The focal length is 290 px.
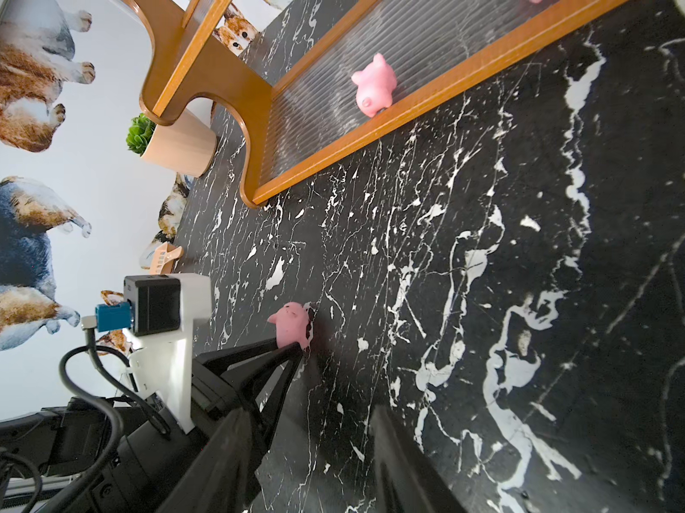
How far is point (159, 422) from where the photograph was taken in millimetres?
168

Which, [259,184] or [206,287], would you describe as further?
[259,184]

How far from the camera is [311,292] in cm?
29.0

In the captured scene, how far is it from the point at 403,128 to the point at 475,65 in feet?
0.225

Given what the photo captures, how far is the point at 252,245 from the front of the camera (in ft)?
1.295

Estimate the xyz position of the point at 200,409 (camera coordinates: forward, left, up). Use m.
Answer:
(0.176, 0.093, -0.093)

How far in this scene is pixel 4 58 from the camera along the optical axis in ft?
1.577

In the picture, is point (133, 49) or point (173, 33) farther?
point (133, 49)

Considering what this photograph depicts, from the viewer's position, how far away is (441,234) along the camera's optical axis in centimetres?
21.6

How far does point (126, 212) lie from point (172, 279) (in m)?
0.649

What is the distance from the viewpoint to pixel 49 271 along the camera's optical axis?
0.544 m

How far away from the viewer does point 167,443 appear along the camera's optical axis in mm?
164

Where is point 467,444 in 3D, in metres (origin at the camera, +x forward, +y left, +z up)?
(0.170, -0.070, -0.100)

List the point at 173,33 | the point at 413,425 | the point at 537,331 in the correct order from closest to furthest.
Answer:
the point at 537,331 → the point at 413,425 → the point at 173,33

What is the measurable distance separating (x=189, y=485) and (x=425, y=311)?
174mm

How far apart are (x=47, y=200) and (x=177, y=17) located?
0.493 meters

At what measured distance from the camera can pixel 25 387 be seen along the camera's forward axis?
528mm
